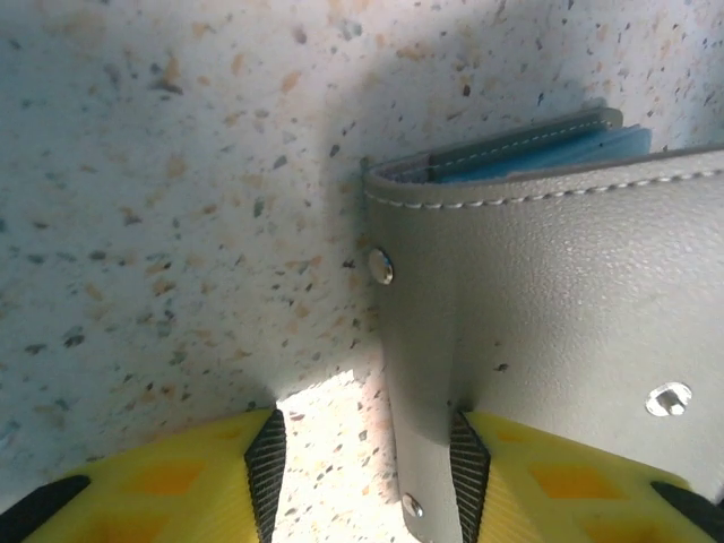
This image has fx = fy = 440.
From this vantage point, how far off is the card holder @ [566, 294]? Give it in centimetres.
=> 7.2 centimetres.
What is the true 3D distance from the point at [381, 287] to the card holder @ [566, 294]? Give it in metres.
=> 0.032 metres.
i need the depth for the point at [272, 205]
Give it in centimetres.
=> 7.4 centimetres.
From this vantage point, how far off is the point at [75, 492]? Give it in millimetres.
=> 59 millimetres.
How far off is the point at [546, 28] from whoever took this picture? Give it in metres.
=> 0.089 metres.
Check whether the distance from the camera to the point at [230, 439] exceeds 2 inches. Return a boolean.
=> True
